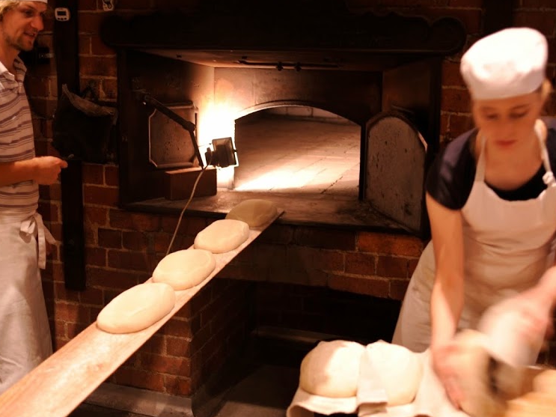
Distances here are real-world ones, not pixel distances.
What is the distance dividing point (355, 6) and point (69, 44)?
117cm

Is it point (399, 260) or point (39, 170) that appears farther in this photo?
point (399, 260)

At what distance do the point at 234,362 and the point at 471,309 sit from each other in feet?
5.83

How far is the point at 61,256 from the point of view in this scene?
3.01 m

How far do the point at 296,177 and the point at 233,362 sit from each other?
1.02m

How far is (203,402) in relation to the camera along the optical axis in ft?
9.93

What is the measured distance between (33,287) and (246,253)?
89cm

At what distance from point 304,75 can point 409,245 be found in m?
1.01

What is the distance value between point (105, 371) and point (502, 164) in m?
1.01

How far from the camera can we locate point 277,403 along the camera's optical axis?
10.0 feet

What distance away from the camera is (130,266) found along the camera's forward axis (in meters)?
2.95

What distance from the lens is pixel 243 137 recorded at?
512 cm

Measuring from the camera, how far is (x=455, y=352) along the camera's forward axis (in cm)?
143

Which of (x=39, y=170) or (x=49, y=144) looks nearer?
(x=39, y=170)

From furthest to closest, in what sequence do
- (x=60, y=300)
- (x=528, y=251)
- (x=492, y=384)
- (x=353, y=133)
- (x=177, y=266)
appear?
(x=353, y=133) > (x=60, y=300) > (x=177, y=266) > (x=528, y=251) > (x=492, y=384)

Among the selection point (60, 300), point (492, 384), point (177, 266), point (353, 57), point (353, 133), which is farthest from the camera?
point (353, 133)

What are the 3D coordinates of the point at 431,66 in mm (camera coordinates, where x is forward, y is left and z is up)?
(2449, -541, 503)

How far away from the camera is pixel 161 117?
9.75ft

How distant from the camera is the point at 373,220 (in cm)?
274

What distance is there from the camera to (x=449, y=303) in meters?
1.62

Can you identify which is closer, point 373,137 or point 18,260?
point 18,260

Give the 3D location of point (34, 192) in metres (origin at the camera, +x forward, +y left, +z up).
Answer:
(2.26, 0.82, 0.05)

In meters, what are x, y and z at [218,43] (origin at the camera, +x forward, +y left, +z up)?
(2.56, 0.23, 0.62)
